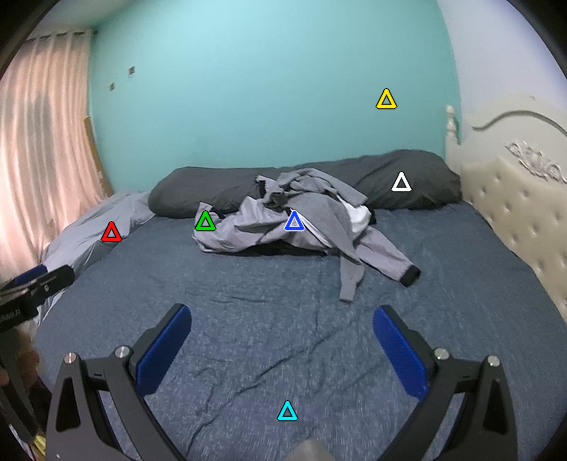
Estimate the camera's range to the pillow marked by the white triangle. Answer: approximately 86.3 cm
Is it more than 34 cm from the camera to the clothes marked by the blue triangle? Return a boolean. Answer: true
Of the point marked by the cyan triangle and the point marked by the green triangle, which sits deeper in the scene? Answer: the point marked by the green triangle
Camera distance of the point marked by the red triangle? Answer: approximately 96.9 cm
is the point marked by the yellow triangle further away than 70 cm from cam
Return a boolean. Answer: true
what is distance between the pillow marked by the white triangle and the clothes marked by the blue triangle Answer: approximately 56.2 cm
